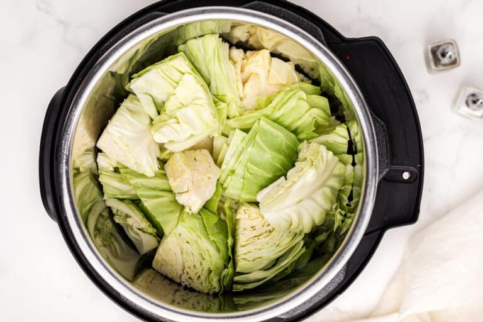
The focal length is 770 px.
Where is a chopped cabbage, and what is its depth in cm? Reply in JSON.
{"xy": [287, 114], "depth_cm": 55.9}
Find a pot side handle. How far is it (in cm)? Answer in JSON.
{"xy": [388, 129], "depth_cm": 54.6}
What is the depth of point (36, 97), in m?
0.613
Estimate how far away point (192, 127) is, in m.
0.556
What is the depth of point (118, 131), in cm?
54.7
